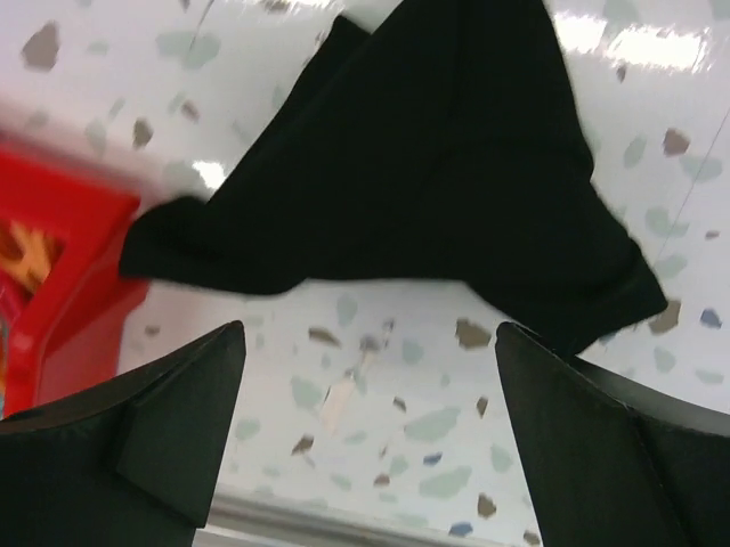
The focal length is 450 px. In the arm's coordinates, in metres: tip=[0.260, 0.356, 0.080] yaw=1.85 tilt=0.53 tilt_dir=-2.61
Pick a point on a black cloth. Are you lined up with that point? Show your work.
Black cloth: pixel (424, 154)
Where the gripper would land: (389, 272)
Error right in the image ≈ 0.014 m
Error up in the image ≈ 0.053 m
Image right, in the arm's axes = (cos(yaw), sin(yaw)) = (cos(1.85), sin(1.85)) = (-0.276, 0.961)
Image up, in the arm's axes = (-sin(yaw), cos(yaw)) = (-0.961, -0.276)
Move = error right * image right + error up * image up = 0.014 * (-0.276, 0.961) + 0.053 * (-0.961, -0.276) = (-0.055, -0.001) m
Goal = tip + move = (0.260, 0.356) + (-0.055, -0.001) = (0.205, 0.355) m
Distance to move = sqrt((-0.055)^2 + (-0.001)^2) = 0.055 m
Lined up (within 0.02 m)? 0.055 >= 0.02, so no
